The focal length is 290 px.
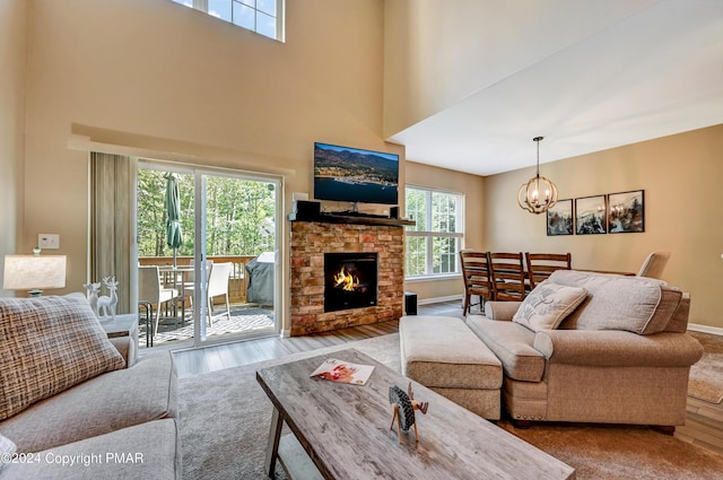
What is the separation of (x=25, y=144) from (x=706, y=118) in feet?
22.3

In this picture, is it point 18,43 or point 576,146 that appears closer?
point 18,43

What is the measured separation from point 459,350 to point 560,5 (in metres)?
2.80

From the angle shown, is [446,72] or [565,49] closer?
[565,49]

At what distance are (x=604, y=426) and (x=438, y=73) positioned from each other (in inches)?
139

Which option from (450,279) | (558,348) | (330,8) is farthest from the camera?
(450,279)

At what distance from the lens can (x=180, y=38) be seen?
2.98 m

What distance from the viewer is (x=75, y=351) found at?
1.30 m

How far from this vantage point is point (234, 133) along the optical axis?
10.5 ft

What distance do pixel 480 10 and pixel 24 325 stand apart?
4.17 metres

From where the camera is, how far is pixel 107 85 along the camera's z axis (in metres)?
2.65

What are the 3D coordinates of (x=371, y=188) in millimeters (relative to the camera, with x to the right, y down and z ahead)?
(132, -715, 4000)

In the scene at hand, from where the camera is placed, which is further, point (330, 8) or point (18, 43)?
point (330, 8)

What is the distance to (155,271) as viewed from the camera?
117 inches

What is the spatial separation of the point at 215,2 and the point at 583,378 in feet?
15.6

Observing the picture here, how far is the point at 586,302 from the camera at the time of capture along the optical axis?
6.66ft

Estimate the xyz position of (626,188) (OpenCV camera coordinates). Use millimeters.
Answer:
(3877, -760, 4254)

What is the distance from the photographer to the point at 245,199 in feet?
11.2

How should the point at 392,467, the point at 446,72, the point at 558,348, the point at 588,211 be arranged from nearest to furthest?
the point at 392,467
the point at 558,348
the point at 446,72
the point at 588,211

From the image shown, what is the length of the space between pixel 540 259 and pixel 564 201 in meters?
2.03

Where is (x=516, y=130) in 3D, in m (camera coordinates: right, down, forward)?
(2.02, -1.42, 3.78)

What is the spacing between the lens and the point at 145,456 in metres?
0.88

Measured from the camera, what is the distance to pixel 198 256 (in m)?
3.11
